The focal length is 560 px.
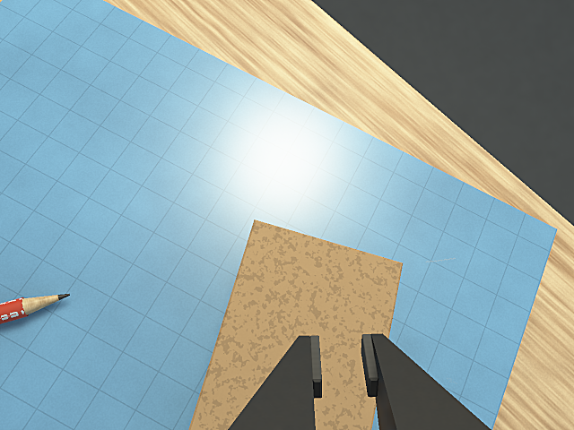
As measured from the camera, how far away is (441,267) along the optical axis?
287 millimetres

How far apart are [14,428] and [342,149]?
204mm

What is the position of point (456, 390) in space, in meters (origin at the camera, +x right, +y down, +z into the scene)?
(0.080, 0.083, 0.265)

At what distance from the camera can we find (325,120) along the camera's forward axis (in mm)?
312

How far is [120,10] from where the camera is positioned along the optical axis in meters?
0.32

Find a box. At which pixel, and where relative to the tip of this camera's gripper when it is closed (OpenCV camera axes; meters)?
[291,305], offset (-0.012, 0.006, 0.097)

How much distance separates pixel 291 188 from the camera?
0.29 meters

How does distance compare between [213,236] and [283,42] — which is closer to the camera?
[213,236]

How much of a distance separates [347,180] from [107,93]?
0.14 metres

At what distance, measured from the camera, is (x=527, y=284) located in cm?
29.0

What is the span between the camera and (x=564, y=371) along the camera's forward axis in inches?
10.92

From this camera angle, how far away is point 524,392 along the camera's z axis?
27.1 cm

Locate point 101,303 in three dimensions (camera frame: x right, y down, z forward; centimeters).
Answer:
(-8.6, 4.1, 26.0)

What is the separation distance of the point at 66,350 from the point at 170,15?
19.7 cm

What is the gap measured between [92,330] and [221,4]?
203 millimetres

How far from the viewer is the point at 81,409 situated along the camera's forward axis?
9.51 inches

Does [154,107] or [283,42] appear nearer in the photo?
[154,107]

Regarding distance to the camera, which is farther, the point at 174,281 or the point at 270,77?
the point at 270,77
